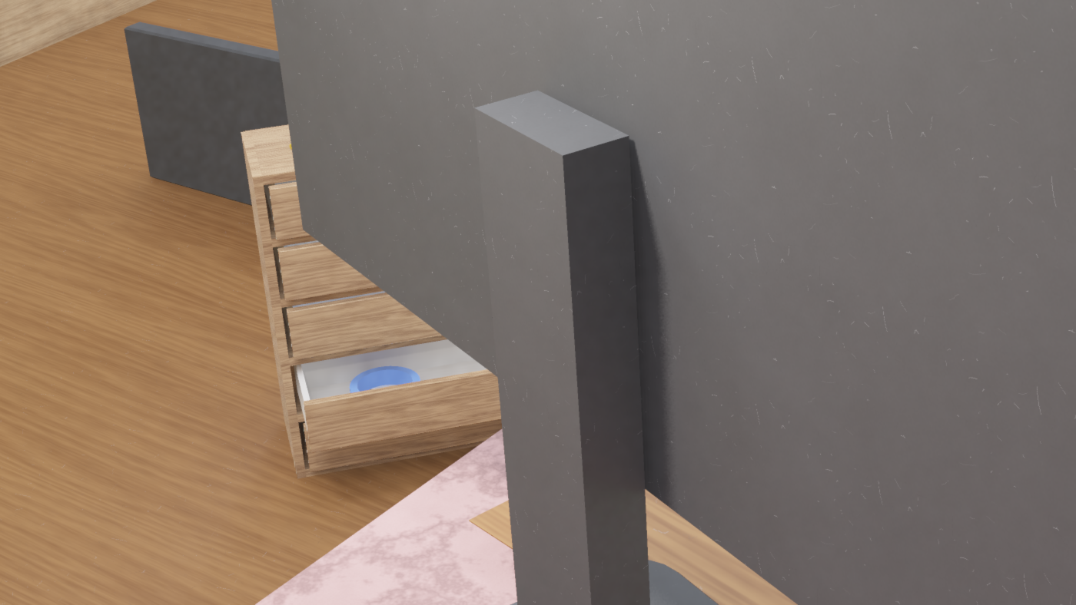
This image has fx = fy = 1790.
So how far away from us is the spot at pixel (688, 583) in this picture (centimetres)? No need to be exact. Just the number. 80
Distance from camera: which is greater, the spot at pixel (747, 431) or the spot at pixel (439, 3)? spot at pixel (439, 3)
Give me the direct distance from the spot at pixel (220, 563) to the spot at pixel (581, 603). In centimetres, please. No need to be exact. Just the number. 174
